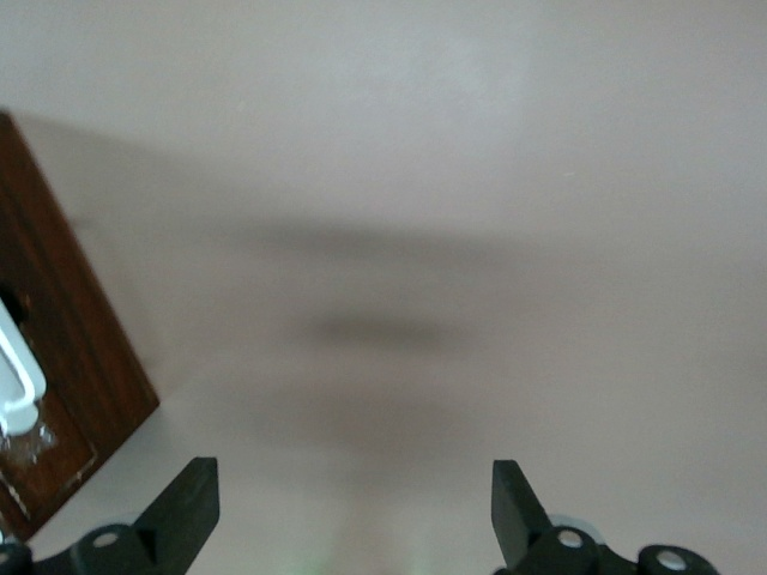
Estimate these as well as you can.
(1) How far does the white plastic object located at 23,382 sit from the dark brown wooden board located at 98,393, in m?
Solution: The segment joining the dark brown wooden board located at 98,393 and the white plastic object located at 23,382 has a length of 0.100 metres.
